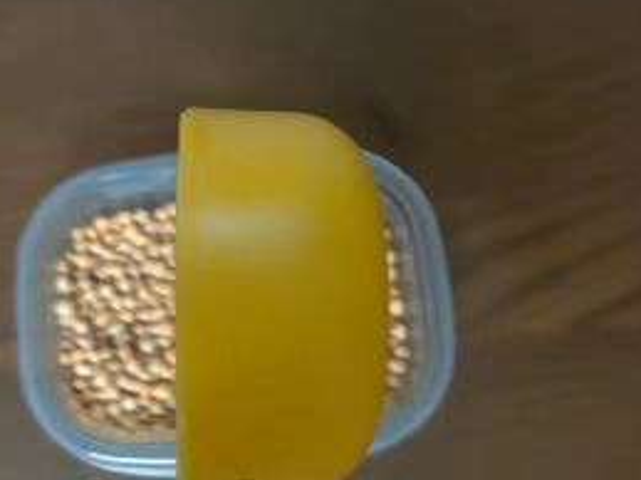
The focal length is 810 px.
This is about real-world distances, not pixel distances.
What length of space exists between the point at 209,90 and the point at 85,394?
166mm

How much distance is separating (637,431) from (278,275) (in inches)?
12.45

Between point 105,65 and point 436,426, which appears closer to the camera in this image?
point 436,426

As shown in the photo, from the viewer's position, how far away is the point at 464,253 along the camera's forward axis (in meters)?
0.385

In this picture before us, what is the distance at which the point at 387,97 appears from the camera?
39.9 centimetres

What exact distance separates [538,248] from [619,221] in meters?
0.039

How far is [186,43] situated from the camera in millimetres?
396

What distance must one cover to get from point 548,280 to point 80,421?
0.717 ft

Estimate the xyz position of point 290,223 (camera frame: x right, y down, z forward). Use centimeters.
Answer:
(-0.4, -0.2, 10.4)

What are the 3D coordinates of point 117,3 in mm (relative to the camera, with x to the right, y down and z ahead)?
(-102, -119, 398)

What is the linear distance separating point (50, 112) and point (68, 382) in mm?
149

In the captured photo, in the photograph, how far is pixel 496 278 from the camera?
1.260ft

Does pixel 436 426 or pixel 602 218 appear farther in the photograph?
pixel 602 218

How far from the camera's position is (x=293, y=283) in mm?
102

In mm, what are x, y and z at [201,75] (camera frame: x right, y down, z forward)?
(-59, -80, 393)

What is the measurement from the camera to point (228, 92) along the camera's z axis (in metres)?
0.392

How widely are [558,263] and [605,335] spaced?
1.47 inches

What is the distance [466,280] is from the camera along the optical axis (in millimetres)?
382

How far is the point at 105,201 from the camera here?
314 mm

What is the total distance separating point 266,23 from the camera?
0.402 meters
